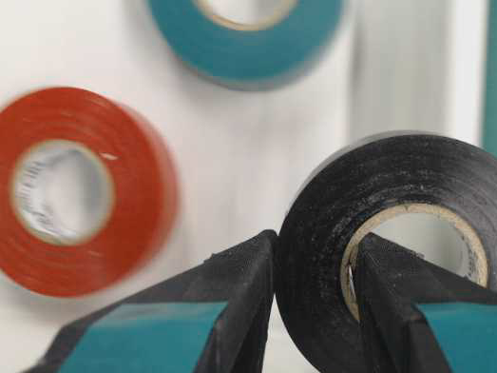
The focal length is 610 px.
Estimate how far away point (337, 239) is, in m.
0.14
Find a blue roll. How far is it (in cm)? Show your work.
Position in the image: (239, 57)
Edges: (170, 45), (326, 45)
Size in pixels = 326 - 170 = 156 px
Actual size ~ 5.4 cm
Depth = focal length * actual size / size in pixels = 610 * 5.4 / 156 = 21.1 cm
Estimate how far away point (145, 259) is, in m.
0.21
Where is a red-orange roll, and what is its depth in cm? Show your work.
Position in the image: (51, 124)
Edges: (88, 91), (88, 292)
Size in pixels = 292 - 91 = 201 px
Actual size ~ 7.0 cm
Depth = focal length * actual size / size in pixels = 610 * 7.0 / 201 = 21.2 cm
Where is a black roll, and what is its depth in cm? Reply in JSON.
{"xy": [395, 168], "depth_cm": 13.5}
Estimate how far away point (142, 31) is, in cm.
22.8
